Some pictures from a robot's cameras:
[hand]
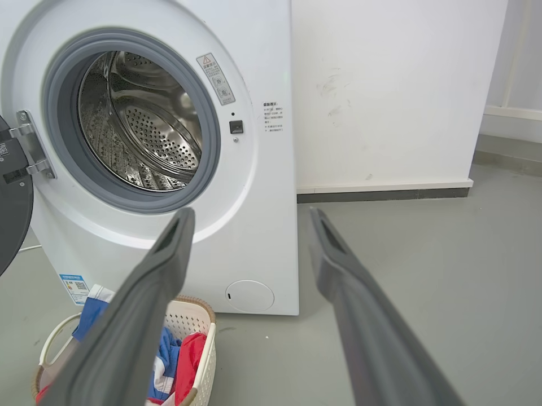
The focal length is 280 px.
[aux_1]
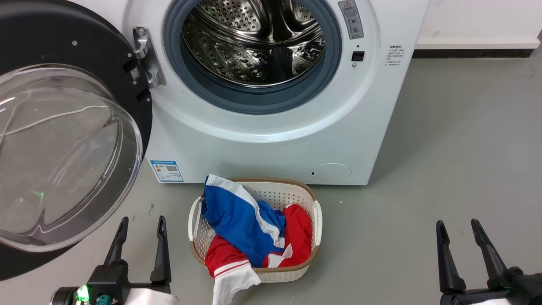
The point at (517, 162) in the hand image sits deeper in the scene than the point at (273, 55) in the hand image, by 0.918 m.
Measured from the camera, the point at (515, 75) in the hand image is 1.324 m away.
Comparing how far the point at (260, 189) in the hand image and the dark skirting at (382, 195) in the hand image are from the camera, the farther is the dark skirting at (382, 195) in the hand image.
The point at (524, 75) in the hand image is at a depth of 1.320 m.
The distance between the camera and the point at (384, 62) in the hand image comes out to 0.926 m.
